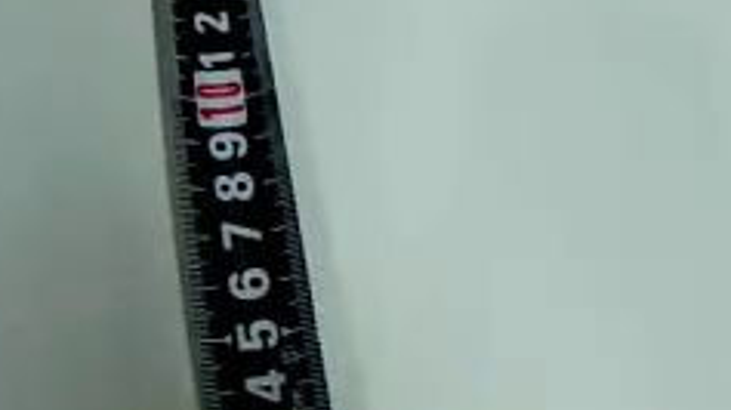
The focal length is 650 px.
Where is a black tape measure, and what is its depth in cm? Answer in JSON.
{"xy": [248, 294], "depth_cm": 12.2}
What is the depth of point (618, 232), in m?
0.14
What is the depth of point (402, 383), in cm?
13.4
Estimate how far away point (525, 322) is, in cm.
13.6
